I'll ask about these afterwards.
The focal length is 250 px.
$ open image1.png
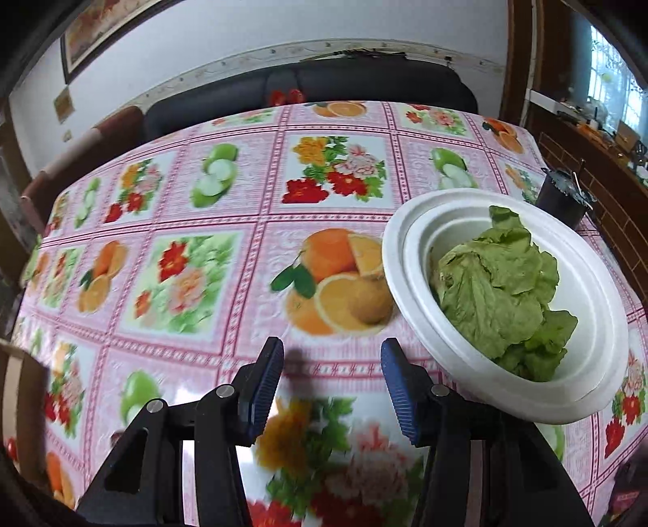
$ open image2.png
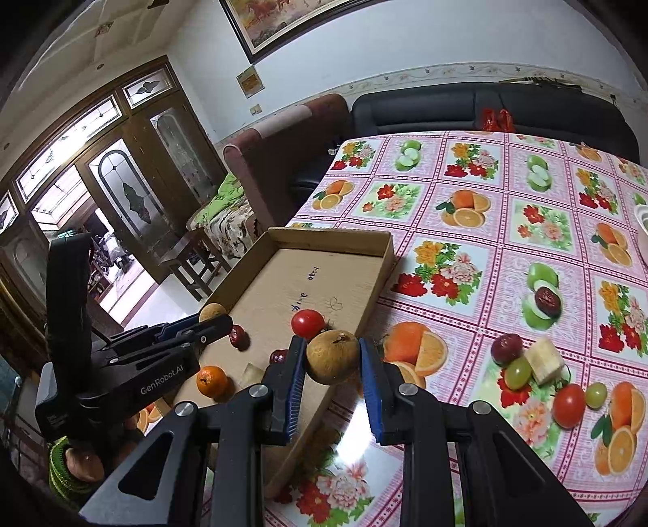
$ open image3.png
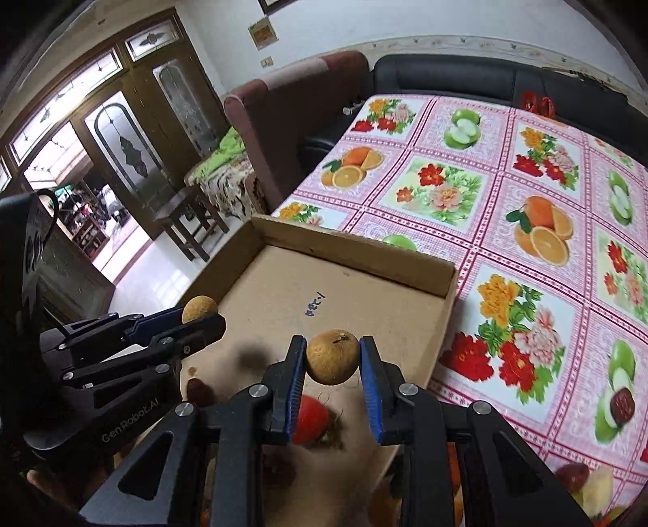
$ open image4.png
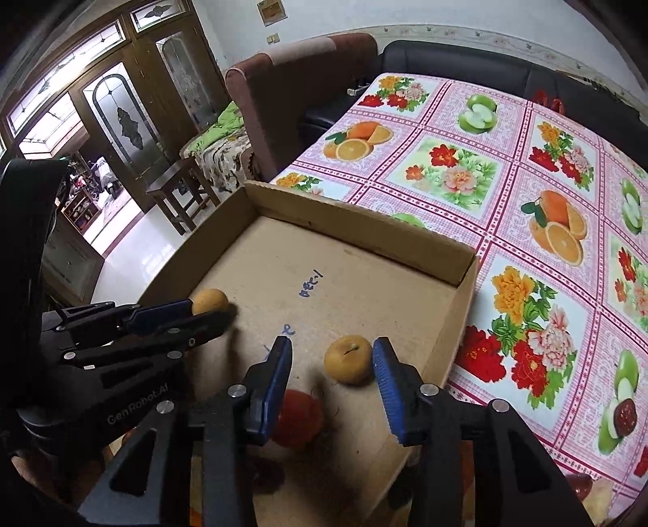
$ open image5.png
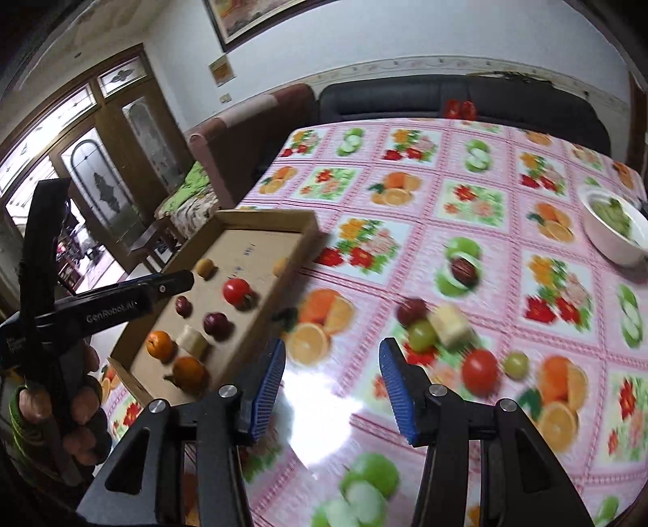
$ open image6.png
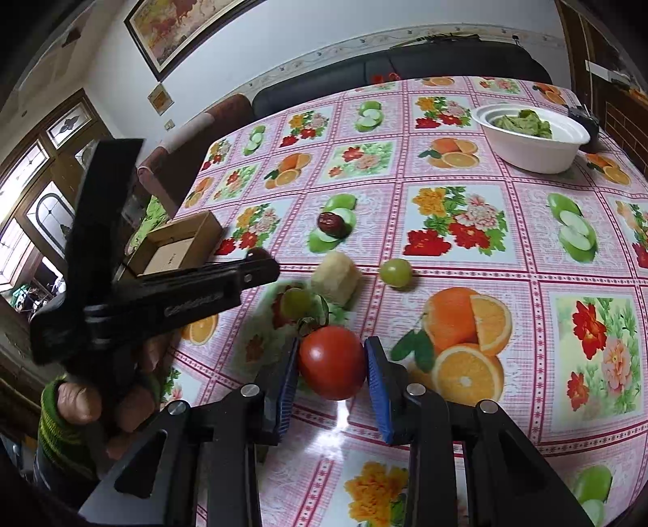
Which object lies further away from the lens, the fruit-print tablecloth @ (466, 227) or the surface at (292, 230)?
the surface at (292, 230)

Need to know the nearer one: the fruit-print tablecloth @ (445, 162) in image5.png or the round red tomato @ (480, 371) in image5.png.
the round red tomato

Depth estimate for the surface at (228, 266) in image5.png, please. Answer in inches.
The camera is 13.2 inches from the surface at (228, 266) in image5.png.

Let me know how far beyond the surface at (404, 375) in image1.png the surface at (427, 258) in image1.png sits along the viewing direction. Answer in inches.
Approximately 0.9 inches.

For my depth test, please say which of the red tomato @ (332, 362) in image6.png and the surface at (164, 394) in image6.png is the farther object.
the surface at (164, 394) in image6.png

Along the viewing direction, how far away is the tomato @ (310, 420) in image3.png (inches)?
Looks like 4.9 inches.

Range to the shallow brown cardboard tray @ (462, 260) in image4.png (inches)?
Estimated at 5.3 inches.

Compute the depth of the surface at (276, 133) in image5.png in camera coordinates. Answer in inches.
It's roughly 54.2 inches from the lens.

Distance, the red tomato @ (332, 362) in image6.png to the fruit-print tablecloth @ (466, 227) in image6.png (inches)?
About 6.6 inches, straight-line.

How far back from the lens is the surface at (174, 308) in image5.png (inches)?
12.2 inches, roughly.

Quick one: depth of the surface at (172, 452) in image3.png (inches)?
1.8 inches.

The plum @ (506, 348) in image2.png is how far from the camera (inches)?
It's about 6.2 inches away.

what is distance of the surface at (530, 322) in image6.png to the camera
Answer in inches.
It's 5.0 inches away.

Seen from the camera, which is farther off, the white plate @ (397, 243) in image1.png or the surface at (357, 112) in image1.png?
The surface at (357, 112) in image1.png sits farther back.

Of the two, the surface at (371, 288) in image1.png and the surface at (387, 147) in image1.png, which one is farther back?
That would be the surface at (387, 147) in image1.png.

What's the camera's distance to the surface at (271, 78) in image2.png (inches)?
The camera is 65.4 inches from the surface at (271, 78) in image2.png.

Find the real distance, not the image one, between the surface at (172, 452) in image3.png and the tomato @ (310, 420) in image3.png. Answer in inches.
Estimated: 3.6 inches.

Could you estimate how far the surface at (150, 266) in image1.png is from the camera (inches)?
I'd estimate 7.0 inches.

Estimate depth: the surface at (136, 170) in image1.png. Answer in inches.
Looks like 9.1 inches.

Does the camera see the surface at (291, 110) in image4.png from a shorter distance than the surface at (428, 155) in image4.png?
No

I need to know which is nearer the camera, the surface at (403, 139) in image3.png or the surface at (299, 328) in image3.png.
It's the surface at (299, 328) in image3.png.

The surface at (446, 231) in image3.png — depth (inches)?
The camera is 8.3 inches from the surface at (446, 231) in image3.png.

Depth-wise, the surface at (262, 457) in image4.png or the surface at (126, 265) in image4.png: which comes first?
The surface at (262, 457) in image4.png is nearer.

